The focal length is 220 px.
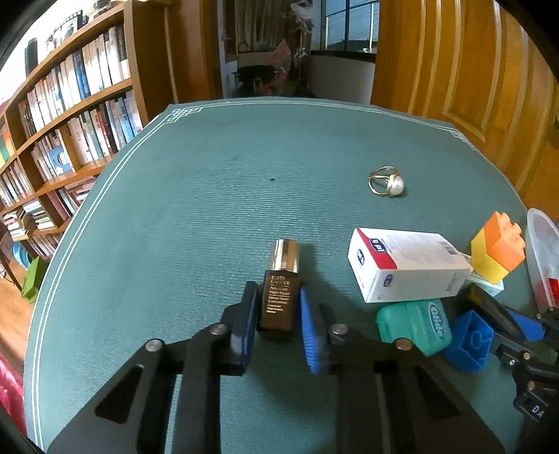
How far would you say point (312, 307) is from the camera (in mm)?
94

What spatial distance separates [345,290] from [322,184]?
0.10 m

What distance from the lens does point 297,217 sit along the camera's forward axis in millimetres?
168

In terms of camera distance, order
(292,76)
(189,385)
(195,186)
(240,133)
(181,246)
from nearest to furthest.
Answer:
(189,385) < (181,246) < (195,186) < (240,133) < (292,76)

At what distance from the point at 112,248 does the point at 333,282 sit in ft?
0.60

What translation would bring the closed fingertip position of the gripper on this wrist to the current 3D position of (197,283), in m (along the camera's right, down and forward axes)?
(-0.052, -0.001, 0.002)

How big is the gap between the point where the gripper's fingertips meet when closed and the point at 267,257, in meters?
0.02

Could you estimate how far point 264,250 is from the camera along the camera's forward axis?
5.86 inches

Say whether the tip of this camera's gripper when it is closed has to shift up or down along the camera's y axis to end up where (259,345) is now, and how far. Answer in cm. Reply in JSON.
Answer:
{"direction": "down", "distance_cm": 2.9}

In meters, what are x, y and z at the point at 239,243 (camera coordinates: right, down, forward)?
(-0.027, 0.008, 0.153)

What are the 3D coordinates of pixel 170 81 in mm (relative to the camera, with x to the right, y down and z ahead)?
(-383, -551, 564)

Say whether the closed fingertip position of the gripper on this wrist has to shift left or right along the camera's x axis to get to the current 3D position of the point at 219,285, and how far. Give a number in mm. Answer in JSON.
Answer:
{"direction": "left", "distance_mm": 36}

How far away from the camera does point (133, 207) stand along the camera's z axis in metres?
0.18

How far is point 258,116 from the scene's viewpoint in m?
0.31

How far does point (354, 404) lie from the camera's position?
0.04 m

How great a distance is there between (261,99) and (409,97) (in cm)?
60.5

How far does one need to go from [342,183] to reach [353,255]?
9.0 centimetres

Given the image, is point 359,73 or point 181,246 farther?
point 359,73

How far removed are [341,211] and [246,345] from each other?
0.14m

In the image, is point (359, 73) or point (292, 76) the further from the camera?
point (292, 76)

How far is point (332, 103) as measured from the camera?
1.243ft

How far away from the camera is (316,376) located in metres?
0.10

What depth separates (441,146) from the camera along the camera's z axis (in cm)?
29.0

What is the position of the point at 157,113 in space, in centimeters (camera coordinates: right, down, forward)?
(-36.7, -36.9, 51.5)

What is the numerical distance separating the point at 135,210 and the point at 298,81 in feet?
13.67

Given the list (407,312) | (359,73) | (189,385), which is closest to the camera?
(189,385)
